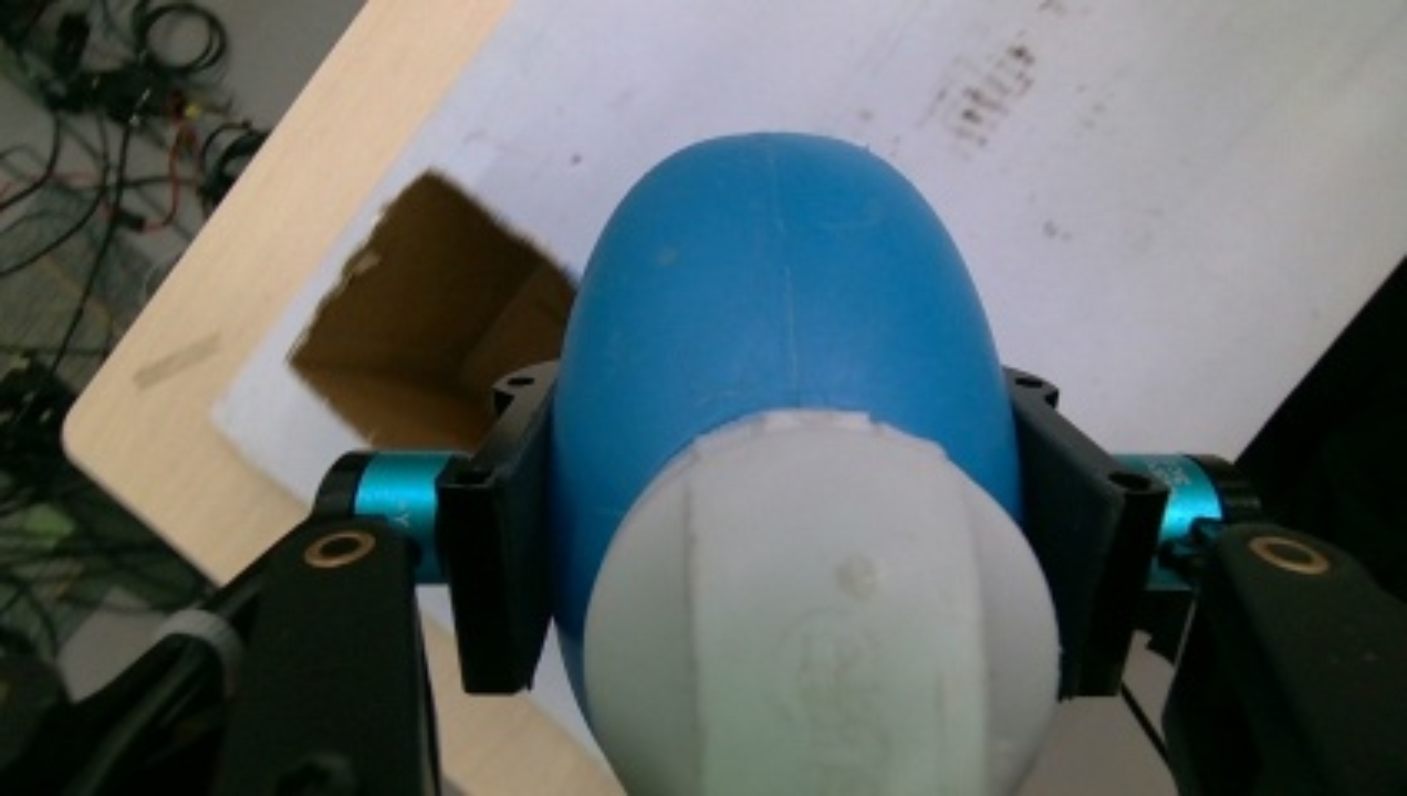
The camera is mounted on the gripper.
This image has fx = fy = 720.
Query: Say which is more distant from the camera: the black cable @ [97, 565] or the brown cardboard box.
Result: The black cable.
